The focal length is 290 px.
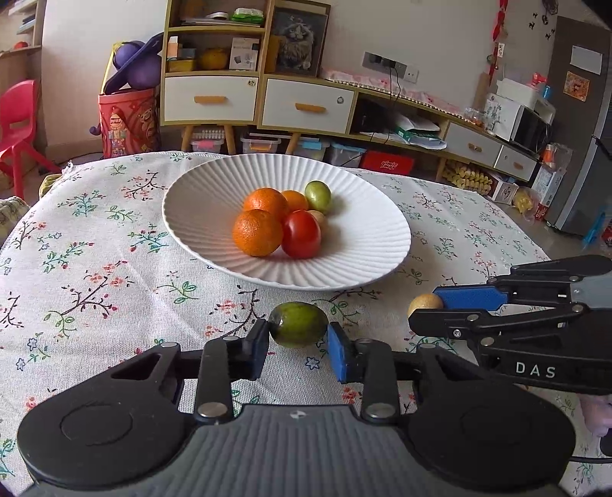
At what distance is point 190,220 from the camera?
0.683 ft

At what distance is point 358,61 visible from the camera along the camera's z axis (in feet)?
3.649

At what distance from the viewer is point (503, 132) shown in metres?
1.235

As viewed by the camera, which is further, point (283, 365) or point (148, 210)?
point (148, 210)

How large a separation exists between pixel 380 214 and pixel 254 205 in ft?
0.387

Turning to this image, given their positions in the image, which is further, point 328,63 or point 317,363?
point 328,63

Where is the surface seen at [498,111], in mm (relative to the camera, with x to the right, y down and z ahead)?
(1221, -915, 1224)

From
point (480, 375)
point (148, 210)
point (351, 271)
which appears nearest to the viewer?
point (480, 375)

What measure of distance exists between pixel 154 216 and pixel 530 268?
318 millimetres

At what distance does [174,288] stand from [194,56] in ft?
3.631

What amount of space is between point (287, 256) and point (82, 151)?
58.06 inches

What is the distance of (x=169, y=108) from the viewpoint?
34.53 inches

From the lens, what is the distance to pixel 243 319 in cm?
18.0

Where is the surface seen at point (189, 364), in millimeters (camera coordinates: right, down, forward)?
(-39, 37, 93)

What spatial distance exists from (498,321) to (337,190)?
0.215 meters

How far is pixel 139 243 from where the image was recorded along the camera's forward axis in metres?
0.214

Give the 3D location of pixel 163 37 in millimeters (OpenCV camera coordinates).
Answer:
(-479, -801, 692)

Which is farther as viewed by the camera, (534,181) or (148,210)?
(534,181)

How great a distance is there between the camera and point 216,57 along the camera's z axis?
0.893 meters

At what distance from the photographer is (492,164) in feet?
4.398

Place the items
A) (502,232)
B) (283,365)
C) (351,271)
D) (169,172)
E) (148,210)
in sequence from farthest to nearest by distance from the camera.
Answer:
(502,232) > (169,172) > (148,210) > (351,271) > (283,365)

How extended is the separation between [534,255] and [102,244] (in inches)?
23.00

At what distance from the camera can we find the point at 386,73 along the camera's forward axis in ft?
3.800
